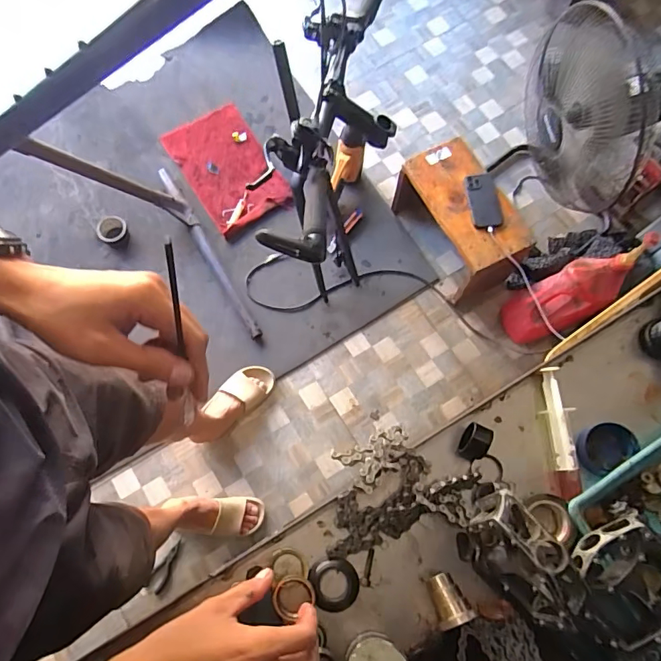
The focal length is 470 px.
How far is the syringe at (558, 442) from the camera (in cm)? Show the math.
Edges: (547, 366), (570, 499)
Real size ~ 14.0 cm
Size in the image = sqrt((570 - 547)**2 + (499 - 366)**2) = 135 px
Depth = focal length * real size / size in the image = 470 * 14.0 / 135 = 48.7 cm
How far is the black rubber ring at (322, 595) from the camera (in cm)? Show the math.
Edges: (333, 557), (333, 612)
Real size ~ 5.5 cm
Size in the image = 612 - 557 = 55 px
Depth = focal length * real size / size in the image = 470 * 5.5 / 55 = 47.0 cm
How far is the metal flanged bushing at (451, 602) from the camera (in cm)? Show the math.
Edges: (441, 572), (459, 627)
Real size ~ 5.4 cm
Size in the image = sqrt((459 - 441)**2 + (627 - 572)**2) = 58 px
Depth = focal length * real size / size in the image = 470 * 5.4 / 58 = 43.8 cm
